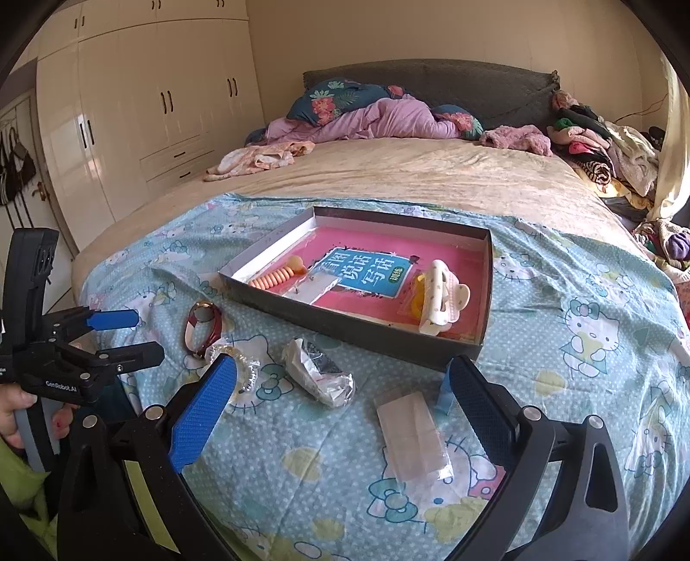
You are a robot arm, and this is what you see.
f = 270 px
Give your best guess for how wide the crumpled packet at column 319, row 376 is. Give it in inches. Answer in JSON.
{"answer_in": 1.4}

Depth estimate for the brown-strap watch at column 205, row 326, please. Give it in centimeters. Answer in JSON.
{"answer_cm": 30.0}

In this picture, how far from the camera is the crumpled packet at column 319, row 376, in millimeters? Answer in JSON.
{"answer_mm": 209}

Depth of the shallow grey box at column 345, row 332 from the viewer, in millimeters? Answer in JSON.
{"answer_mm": 243}

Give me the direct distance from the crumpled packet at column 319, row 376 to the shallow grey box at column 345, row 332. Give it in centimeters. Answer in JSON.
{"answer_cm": 5.1}

